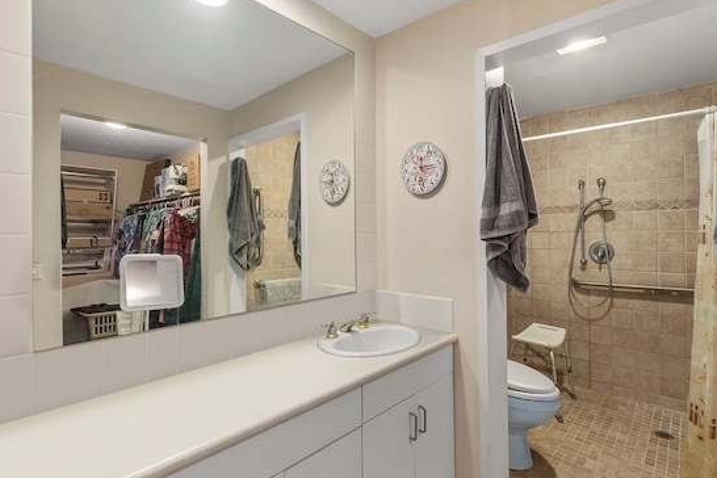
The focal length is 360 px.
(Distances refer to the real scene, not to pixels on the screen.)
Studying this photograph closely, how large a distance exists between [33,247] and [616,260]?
130 inches

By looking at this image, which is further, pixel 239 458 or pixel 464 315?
pixel 464 315

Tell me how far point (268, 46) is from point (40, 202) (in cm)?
104

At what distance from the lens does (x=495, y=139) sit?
4.85 ft

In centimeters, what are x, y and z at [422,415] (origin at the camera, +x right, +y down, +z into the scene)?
(26, 71, 140)

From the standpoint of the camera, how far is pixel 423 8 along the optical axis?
1.70 m

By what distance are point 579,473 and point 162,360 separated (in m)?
2.11

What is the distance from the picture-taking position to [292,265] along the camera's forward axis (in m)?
1.68

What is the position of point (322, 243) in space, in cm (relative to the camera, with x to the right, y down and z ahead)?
(-17, 3, 179)

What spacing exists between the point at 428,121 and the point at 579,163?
1824mm

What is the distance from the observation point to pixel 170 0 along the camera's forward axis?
1307mm

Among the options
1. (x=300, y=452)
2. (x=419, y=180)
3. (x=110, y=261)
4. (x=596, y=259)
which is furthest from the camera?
(x=596, y=259)

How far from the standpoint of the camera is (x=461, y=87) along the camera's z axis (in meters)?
1.61

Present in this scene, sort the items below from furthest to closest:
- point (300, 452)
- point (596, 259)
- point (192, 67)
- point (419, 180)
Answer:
1. point (596, 259)
2. point (419, 180)
3. point (192, 67)
4. point (300, 452)

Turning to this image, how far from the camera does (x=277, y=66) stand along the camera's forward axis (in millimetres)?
1649

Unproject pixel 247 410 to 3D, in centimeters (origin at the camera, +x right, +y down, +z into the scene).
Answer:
(-29, 45, 94)

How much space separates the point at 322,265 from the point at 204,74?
0.93 meters

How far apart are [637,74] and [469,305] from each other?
6.47 ft

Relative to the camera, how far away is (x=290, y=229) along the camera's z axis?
1705mm

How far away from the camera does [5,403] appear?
36.8 inches

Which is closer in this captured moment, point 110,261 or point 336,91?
point 110,261

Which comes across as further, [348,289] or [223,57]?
[348,289]

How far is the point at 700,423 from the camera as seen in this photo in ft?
5.62
